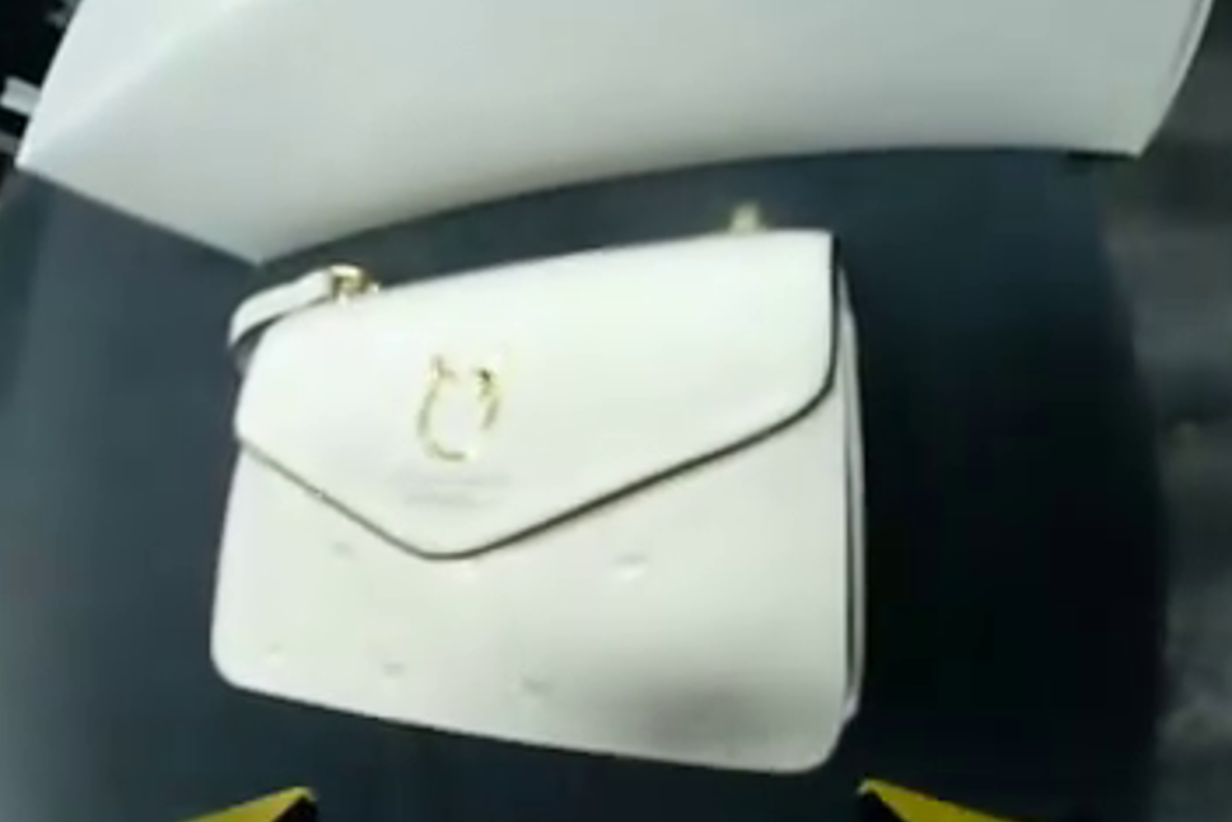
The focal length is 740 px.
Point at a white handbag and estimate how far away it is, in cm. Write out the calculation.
Position in the image: (551, 501)
Edge pixels: (537, 264), (537, 743)
Size in the image = 743 - 264 = 479 px
Real size ≈ 12.6 cm
Distance from the camera = focal length × real size / size in the image = 740 × 12.6 / 479 = 19.5 cm
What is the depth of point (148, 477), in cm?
36.5
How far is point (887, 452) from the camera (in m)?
0.205
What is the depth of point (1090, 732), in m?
0.171
